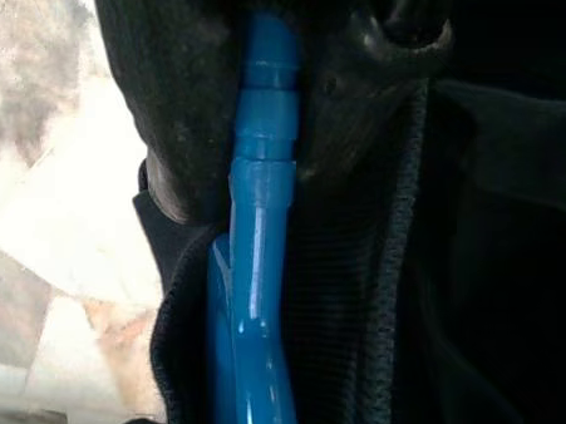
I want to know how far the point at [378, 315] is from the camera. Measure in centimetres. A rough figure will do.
Approximately 7 centimetres.
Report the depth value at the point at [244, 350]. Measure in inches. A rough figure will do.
Somewhere near 3 inches.
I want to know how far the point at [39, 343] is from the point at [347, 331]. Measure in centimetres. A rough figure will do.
Straight line: 98 centimetres.
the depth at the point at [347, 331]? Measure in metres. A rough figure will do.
Somewhere near 0.07 metres.
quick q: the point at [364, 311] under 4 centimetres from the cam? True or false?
false
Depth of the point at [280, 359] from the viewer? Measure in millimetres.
Maybe 67 millimetres.
